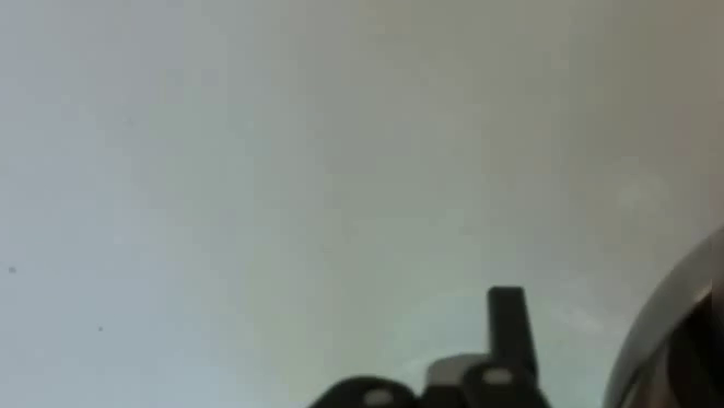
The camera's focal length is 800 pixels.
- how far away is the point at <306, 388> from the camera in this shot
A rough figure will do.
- 21 cm
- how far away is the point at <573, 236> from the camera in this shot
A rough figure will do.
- 19 cm
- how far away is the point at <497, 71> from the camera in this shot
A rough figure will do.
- 19 cm
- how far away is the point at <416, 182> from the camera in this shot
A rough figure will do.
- 20 cm
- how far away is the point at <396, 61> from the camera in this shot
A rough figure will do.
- 19 cm
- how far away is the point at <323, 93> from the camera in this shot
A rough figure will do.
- 19 cm
